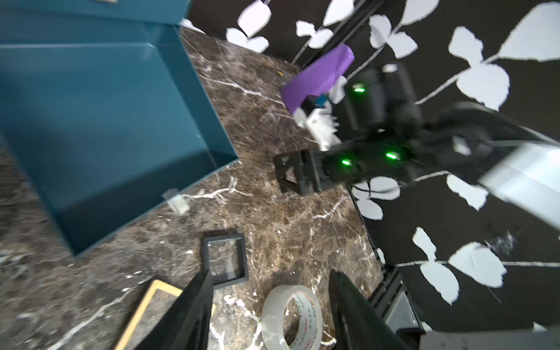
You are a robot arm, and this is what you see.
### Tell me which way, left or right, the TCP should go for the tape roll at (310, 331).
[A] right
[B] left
[A] right

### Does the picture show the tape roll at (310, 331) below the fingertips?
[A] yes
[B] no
[A] yes

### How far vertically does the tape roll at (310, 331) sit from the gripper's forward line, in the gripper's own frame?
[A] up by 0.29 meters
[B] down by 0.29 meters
[B] down by 0.29 meters

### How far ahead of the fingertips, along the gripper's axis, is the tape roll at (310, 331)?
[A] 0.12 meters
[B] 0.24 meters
[A] 0.12 meters

